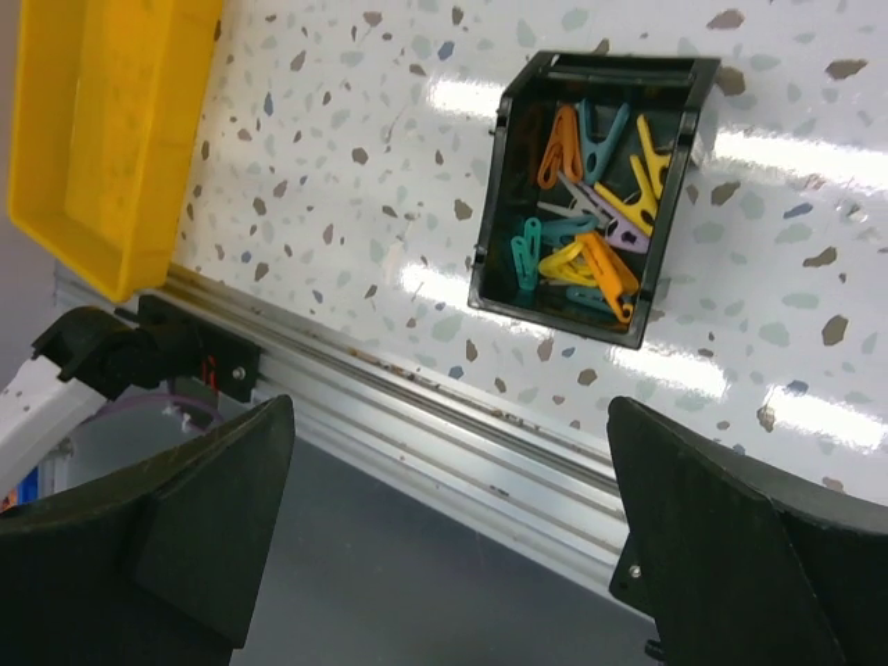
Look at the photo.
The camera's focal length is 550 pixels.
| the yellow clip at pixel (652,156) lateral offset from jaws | Right 135 mm |
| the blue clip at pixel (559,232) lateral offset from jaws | Right 77 mm |
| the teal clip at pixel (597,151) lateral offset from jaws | Right 101 mm |
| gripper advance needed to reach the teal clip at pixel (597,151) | 266 mm |
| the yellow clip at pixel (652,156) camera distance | 367 mm |
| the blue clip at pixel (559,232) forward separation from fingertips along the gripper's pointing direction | 233 mm |
